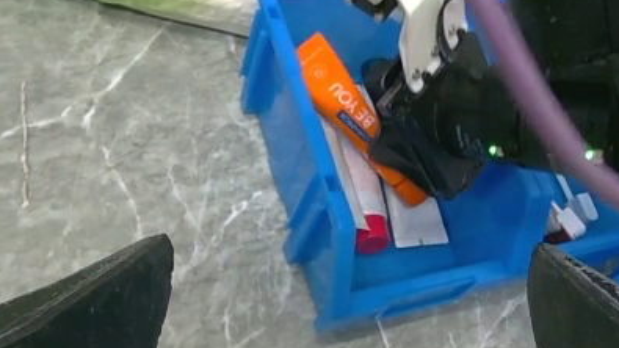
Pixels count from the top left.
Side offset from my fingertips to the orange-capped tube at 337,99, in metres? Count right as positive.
-0.023
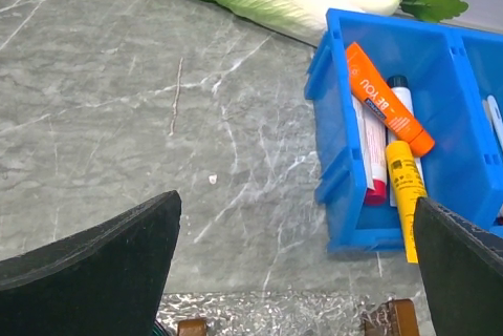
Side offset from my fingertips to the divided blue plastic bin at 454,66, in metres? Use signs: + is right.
0.159
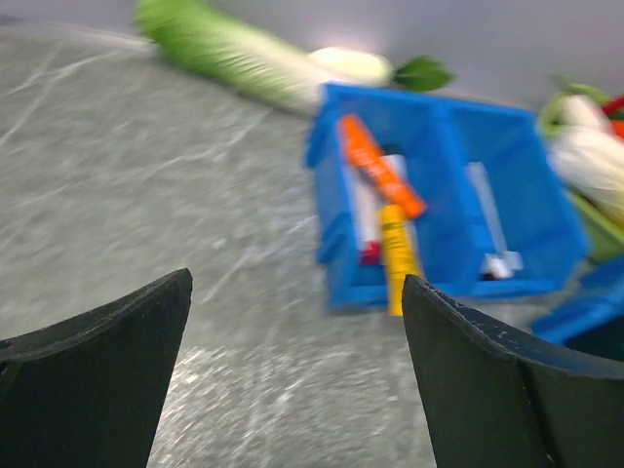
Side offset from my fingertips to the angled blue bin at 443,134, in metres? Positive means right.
0.159
